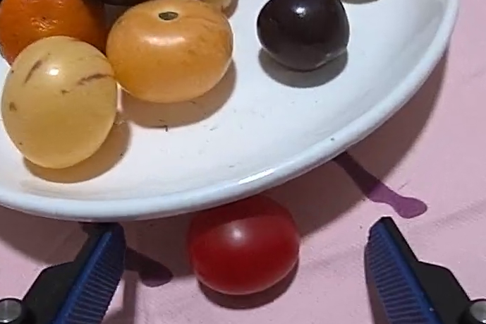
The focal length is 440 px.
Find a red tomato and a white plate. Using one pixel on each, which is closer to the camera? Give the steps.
Red tomato: at (241, 245), depth ≈ 11.0 cm
White plate: at (206, 152), depth ≈ 14.6 cm
Comparison: 11.0 < 14.6
Closer to the camera: red tomato
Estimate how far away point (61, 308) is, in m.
0.076
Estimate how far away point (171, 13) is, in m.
0.147
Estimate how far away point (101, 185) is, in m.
0.136
